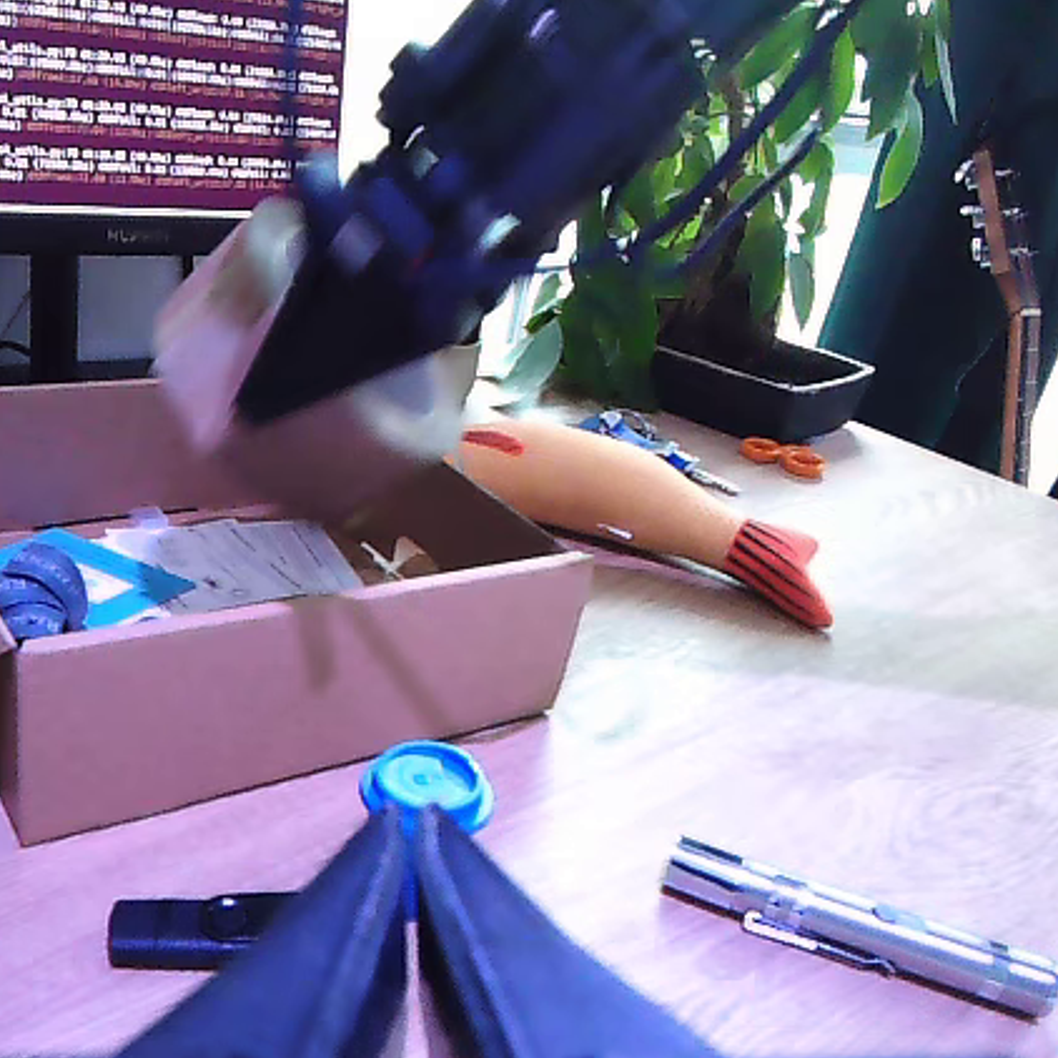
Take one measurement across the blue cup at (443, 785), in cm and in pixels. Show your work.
True size ≈ 3.5 cm
Edges: (367, 768), (491, 796)
Size in pixels = √((491 - 367)² + (796 - 768)²) = 127 px
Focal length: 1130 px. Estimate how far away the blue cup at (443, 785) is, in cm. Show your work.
Distance = focal length · true size / size in pixels = 1130 · 3.5 / 127 = 31.1 cm
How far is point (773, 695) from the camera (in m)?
0.467
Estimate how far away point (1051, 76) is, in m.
1.030
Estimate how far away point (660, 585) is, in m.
0.548
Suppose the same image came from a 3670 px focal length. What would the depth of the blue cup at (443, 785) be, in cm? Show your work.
Distance = focal length · true size / size in pixels = 3670 · 3.5 / 127 = 101.1 cm
